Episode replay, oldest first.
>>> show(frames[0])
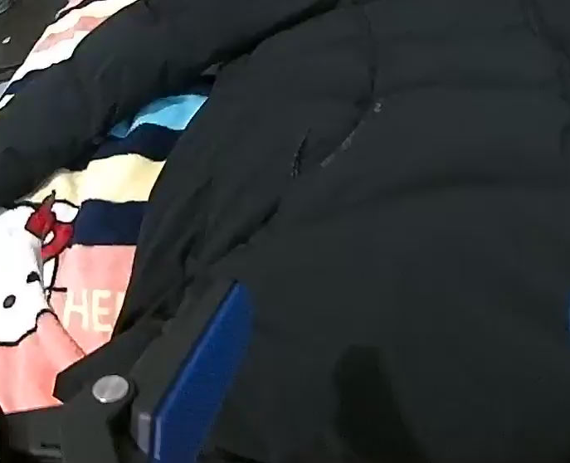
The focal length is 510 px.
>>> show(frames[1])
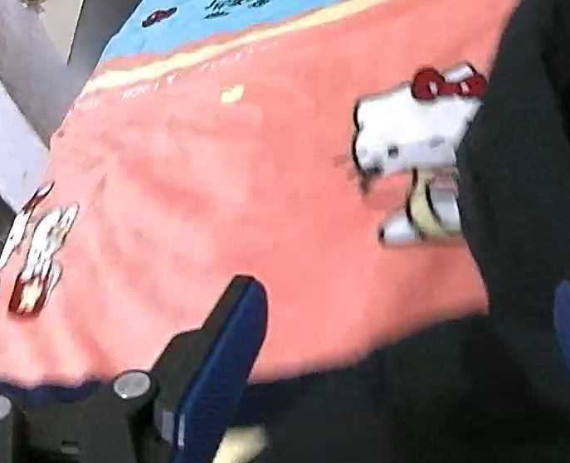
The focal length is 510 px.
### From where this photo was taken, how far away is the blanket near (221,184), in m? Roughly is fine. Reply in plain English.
It's 0.45 meters away.

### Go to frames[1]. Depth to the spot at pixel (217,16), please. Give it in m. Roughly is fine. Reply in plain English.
Its depth is about 0.80 meters.

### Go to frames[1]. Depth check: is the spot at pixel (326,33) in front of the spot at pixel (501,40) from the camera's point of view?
No.

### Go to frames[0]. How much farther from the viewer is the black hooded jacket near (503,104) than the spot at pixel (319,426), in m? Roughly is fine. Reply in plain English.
About 0.07 meters further away.

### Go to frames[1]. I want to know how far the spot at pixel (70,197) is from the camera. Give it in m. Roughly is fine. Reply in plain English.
0.56 meters or so.

